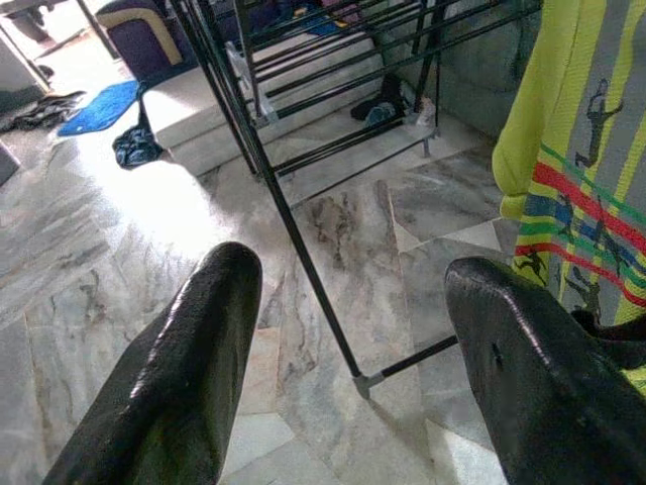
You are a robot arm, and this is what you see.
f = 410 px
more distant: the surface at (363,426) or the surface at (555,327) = the surface at (363,426)
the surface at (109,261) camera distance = 46 in
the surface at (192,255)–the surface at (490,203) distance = 31 in
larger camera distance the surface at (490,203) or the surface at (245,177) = the surface at (245,177)
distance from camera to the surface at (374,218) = 41 in
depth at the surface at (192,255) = 44 in
